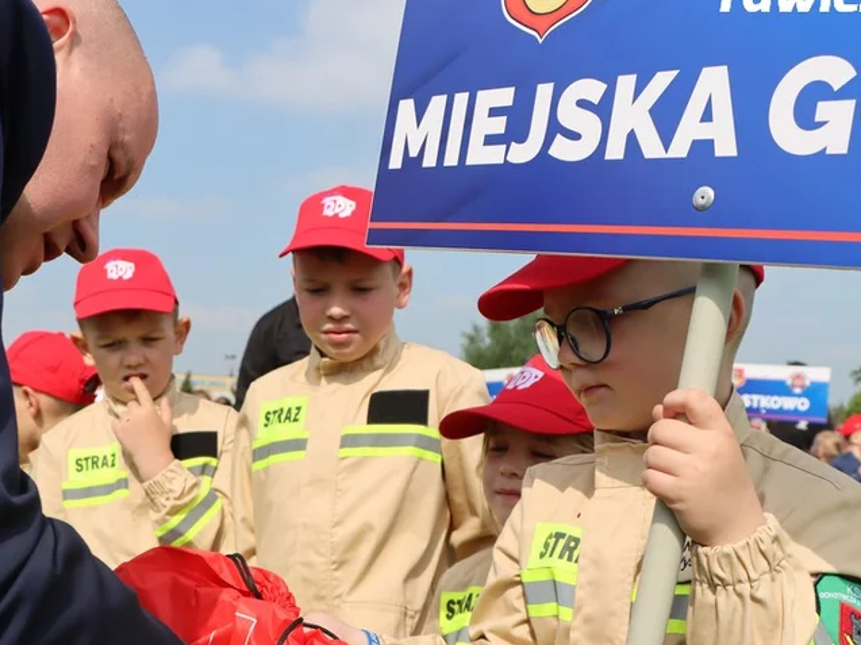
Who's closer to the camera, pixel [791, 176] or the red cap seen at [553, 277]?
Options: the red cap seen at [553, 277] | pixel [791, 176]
pixel [791, 176]
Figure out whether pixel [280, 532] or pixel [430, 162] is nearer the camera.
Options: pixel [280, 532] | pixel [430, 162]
pixel [430, 162]
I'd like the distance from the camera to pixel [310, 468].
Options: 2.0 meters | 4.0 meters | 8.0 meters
2.0 meters
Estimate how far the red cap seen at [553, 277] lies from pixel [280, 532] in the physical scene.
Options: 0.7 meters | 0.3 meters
0.7 meters
